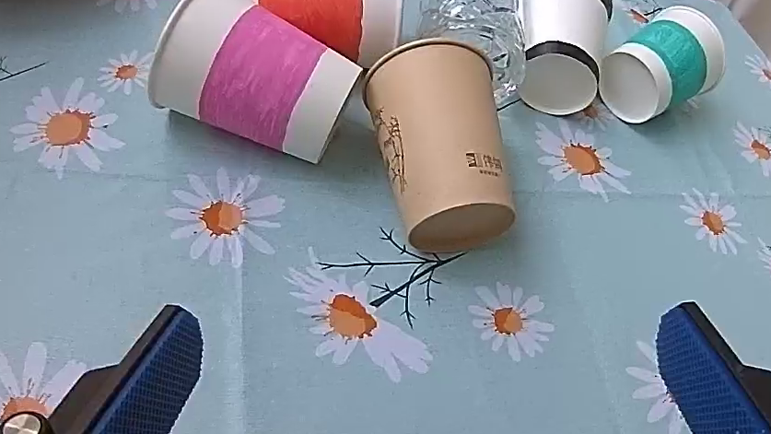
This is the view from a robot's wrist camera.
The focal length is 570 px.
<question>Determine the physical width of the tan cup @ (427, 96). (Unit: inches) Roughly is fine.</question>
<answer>That'd be about 2 in.</answer>
